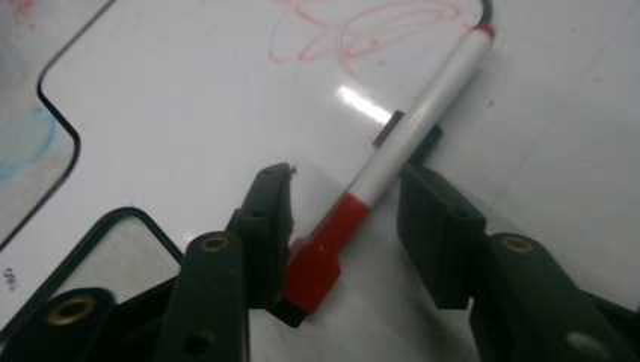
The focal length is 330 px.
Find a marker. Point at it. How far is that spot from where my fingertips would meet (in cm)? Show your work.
Where the fingertips would meet: pixel (345, 200), depth: about 11.2 cm
Marker: pixel (311, 275), depth: about 9.5 cm
Ahead = object depth - fingertip depth = 9.5 - 11.2 = -1.7 cm
Right of the fingertips: about -1.1 cm
Down from the fingertips: about 2.1 cm
Total distance = sqrt(ahead^2 + right^2 + down^2) = sqrt((-1.7)^2 + (-1.1)^2 + 2.1^2) = 2.9 cm
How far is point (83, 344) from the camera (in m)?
0.05
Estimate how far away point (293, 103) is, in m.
0.14
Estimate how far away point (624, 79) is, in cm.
10.9
